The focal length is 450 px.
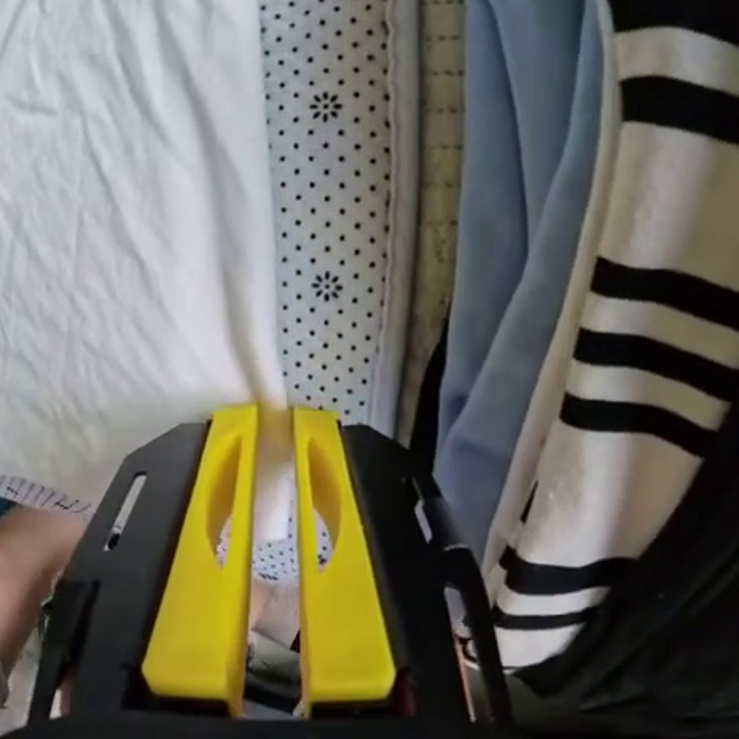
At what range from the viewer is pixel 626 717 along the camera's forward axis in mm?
155

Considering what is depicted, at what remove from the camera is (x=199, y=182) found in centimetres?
16.4

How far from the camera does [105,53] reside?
0.144 m

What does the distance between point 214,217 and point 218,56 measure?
2.54 inches

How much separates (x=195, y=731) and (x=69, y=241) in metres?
0.208

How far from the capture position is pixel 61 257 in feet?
0.585

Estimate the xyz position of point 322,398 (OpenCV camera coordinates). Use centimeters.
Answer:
(-2.1, 1.3, 19.8)

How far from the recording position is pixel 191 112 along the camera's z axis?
0.153m

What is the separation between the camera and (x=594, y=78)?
0.100 meters

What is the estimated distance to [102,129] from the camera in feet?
0.513

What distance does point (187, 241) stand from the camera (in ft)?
0.565

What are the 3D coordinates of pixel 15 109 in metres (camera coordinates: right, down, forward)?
(-0.160, -0.133, 0.154)

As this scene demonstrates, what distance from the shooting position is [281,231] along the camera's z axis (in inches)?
6.92

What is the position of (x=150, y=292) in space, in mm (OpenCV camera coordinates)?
(-94, -36, 181)
